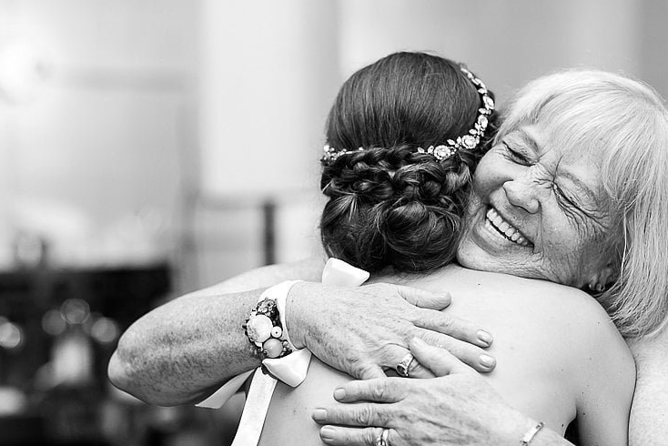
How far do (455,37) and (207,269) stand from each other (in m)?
2.39

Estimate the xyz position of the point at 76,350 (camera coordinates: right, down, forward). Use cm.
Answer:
(-111, 55, 467)

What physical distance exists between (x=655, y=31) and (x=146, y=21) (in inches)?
129

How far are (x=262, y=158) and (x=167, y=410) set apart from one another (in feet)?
4.47

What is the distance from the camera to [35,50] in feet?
20.2

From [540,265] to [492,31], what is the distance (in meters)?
2.95

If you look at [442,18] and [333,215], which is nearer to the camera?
[333,215]

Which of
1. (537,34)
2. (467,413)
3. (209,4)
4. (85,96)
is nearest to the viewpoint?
(467,413)

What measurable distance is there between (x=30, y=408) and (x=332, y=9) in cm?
213

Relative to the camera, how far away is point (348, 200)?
1514mm

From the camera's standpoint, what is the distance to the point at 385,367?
1416mm

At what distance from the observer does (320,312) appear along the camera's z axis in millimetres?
1472

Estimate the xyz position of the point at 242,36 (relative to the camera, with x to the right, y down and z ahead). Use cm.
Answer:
(-29, -59, 346)

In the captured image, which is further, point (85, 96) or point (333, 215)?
point (85, 96)

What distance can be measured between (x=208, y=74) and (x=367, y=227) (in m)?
1.97

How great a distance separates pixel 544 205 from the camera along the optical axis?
148 cm

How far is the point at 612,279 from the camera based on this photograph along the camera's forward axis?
1.57 metres

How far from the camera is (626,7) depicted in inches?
162

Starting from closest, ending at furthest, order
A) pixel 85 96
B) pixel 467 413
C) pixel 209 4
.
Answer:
pixel 467 413, pixel 209 4, pixel 85 96

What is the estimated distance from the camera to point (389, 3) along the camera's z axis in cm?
428

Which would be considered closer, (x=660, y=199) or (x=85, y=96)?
(x=660, y=199)

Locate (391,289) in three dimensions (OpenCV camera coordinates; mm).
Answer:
(78, 91, 1481)

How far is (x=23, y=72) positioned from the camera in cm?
617
